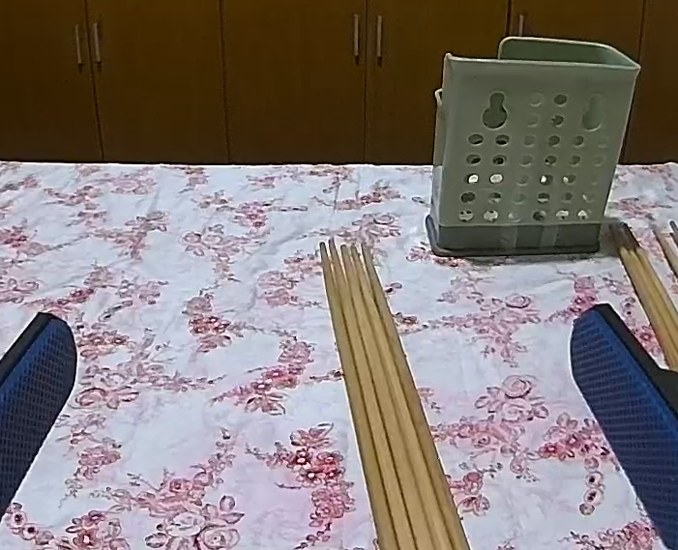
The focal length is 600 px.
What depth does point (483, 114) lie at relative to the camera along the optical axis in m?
0.36

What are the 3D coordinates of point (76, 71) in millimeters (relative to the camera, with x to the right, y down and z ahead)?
(-735, -541, 1476)

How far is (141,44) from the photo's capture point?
144.2cm

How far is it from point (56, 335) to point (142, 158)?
1.64 meters

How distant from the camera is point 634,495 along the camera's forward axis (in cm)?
24.4

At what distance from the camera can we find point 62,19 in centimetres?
139.1

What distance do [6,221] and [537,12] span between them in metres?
1.42

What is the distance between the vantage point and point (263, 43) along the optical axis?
4.753 ft

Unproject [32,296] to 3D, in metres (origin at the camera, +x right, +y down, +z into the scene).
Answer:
(-0.202, 0.022, 0.362)

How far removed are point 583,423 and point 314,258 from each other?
0.22m

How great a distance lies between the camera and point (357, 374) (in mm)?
319

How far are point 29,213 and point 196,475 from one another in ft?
1.00

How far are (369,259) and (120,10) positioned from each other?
1326 millimetres

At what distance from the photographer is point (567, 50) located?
388mm

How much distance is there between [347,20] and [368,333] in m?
1.27

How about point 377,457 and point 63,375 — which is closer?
point 63,375

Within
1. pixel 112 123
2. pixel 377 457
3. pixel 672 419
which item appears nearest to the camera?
pixel 672 419

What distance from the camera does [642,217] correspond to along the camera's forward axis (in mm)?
464

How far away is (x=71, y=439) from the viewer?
27.0 centimetres

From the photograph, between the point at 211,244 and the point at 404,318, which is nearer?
the point at 404,318

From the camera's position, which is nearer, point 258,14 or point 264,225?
point 264,225

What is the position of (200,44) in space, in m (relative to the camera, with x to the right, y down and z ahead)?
(-0.365, -0.593, 1.448)

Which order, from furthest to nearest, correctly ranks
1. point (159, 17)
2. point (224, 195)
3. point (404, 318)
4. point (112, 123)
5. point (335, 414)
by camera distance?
point (112, 123) → point (159, 17) → point (224, 195) → point (404, 318) → point (335, 414)
